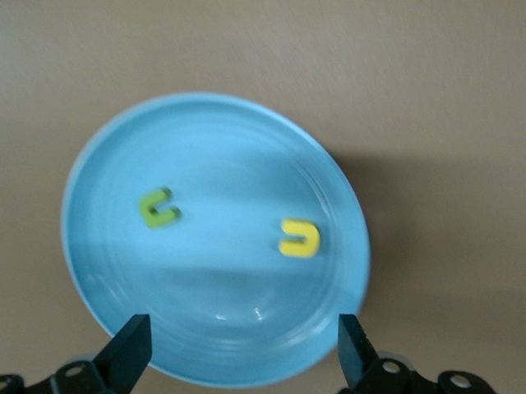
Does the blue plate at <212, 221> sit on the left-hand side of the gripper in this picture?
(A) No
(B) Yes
(B)
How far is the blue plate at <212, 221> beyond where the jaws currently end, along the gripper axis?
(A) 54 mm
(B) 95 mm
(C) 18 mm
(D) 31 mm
(A)
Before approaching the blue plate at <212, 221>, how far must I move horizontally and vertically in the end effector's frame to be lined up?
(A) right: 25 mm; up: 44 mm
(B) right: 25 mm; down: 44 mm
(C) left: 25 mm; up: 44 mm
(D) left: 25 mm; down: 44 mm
(C)
